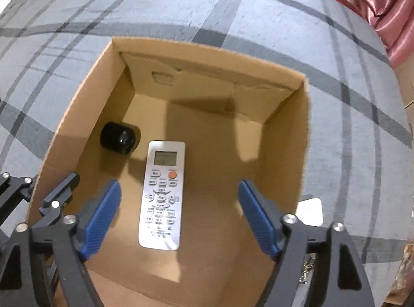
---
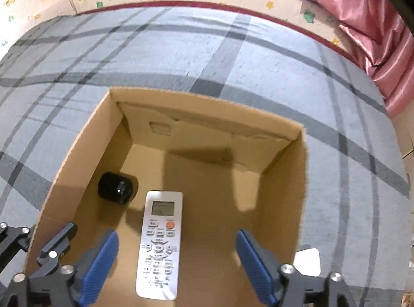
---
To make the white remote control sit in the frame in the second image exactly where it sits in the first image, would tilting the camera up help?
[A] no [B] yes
[A] no
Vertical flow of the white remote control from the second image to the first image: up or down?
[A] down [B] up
[B] up
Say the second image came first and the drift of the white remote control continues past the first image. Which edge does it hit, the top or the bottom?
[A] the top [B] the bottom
[A] the top
